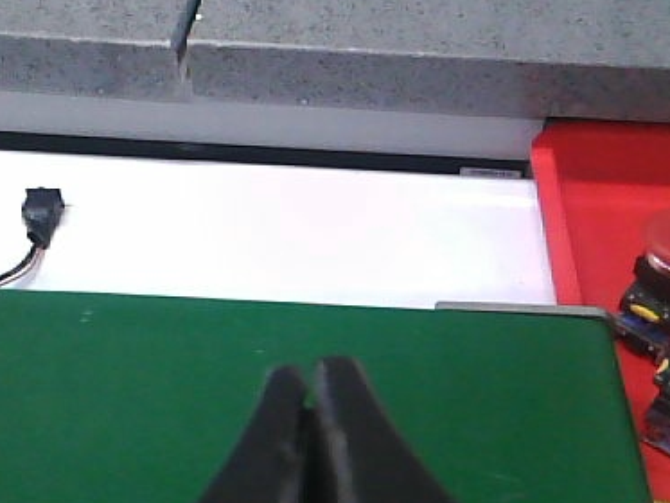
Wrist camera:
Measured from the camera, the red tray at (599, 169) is 21.5 inches away.
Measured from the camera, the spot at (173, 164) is 22.3 inches away.
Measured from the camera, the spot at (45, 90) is 20.8 inches away.
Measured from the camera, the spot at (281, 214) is 21.1 inches away.
